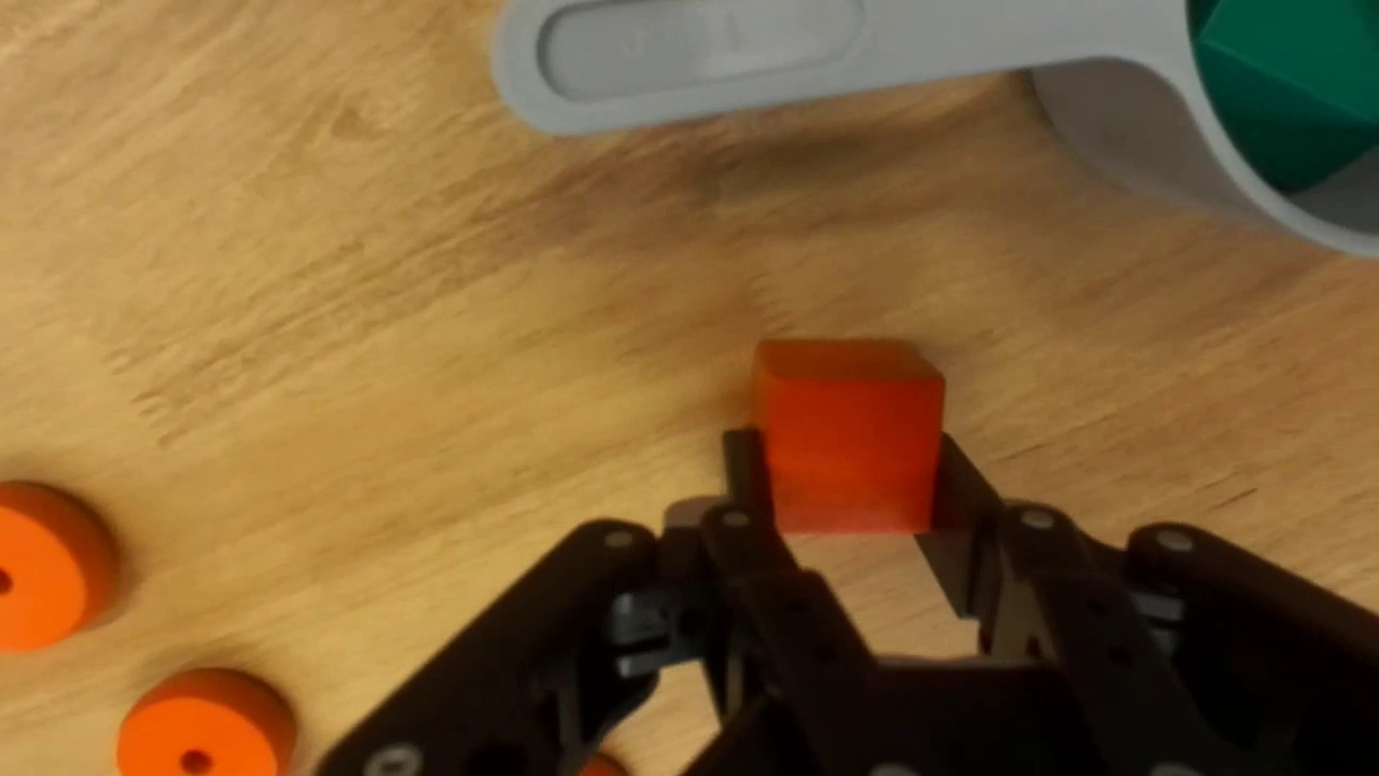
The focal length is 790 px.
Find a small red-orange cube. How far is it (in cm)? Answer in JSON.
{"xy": [850, 442], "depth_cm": 15.0}
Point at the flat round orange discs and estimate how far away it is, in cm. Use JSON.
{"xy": [54, 560], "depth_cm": 16.5}
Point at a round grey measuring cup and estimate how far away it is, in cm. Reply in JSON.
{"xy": [1131, 128], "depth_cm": 12.1}
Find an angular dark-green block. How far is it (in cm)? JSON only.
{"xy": [1298, 96], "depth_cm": 12.2}
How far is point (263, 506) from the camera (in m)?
0.17
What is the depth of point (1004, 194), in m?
0.16
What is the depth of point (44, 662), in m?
0.18
